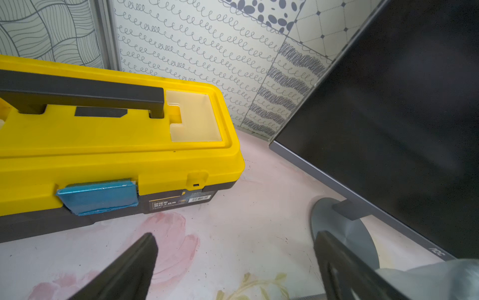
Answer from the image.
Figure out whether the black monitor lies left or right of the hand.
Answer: right
